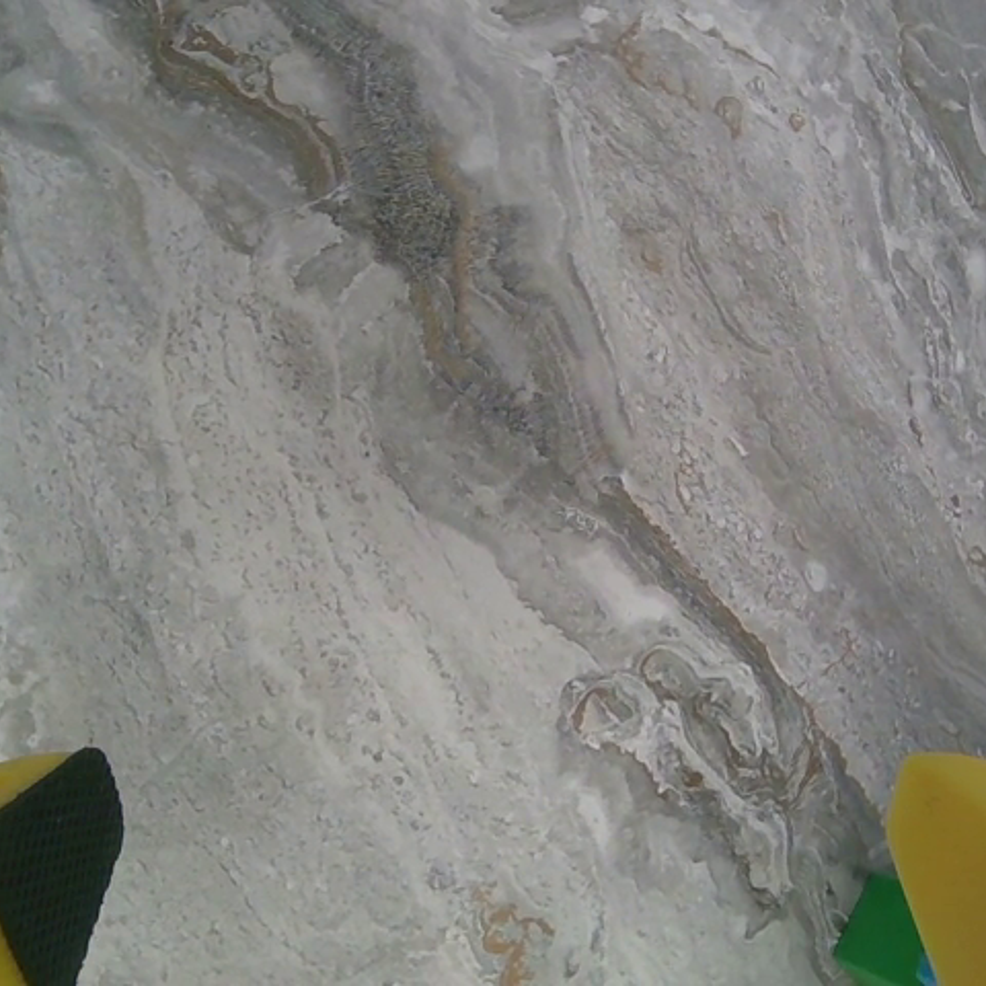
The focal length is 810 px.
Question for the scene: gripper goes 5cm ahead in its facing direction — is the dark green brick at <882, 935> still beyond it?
yes
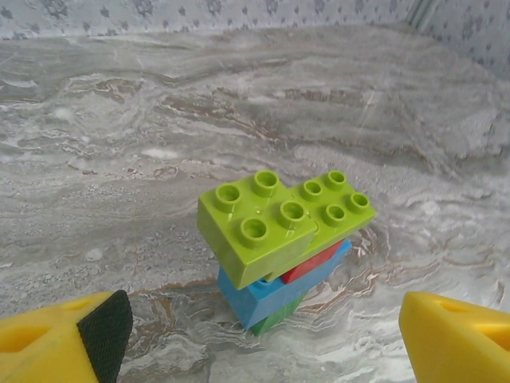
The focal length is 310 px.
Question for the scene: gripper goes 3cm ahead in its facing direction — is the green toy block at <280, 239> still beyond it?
no
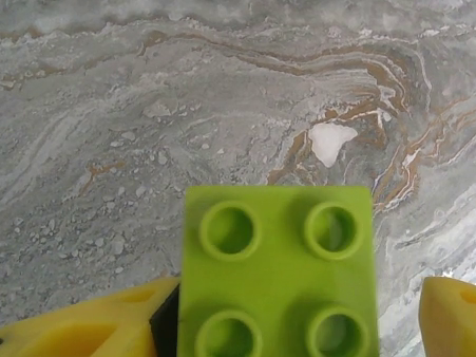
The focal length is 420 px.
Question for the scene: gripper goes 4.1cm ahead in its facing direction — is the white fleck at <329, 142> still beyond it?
yes
